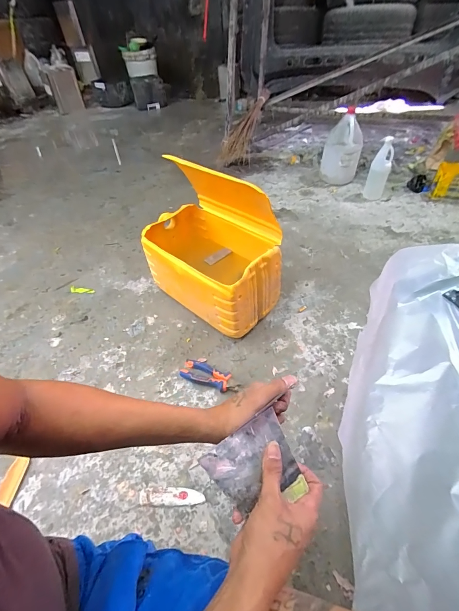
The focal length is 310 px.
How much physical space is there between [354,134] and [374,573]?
5.138ft

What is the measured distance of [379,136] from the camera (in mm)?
1973

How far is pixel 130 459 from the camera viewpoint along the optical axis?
714mm

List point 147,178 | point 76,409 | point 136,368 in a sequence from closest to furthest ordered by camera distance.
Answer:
point 76,409 < point 136,368 < point 147,178

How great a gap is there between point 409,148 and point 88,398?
2.141 m

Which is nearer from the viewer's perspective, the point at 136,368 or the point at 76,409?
the point at 76,409

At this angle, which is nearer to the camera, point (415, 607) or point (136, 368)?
point (415, 607)

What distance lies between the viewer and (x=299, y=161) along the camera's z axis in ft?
5.820

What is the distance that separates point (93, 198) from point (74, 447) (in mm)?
1603

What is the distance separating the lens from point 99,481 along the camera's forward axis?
2.246 feet

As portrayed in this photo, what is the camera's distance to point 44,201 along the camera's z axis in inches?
64.67

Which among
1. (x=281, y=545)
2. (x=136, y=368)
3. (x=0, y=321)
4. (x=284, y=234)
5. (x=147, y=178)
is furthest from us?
(x=147, y=178)

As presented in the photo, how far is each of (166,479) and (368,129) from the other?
7.270 feet

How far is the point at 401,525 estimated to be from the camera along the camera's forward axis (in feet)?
1.485

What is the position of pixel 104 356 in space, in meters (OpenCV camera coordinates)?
(-0.374, 0.151, 0.922)

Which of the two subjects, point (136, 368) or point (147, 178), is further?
point (147, 178)

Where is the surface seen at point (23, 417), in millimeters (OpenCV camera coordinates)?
(-220, 120, 329)

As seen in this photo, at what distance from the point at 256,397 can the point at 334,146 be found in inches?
56.84

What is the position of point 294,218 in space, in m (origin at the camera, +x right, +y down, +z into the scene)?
(0.292, -0.390, 1.379)

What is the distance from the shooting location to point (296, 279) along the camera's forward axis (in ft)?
3.620

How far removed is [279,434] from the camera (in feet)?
1.262

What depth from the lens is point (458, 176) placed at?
1317 millimetres

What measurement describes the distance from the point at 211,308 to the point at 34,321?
622 millimetres
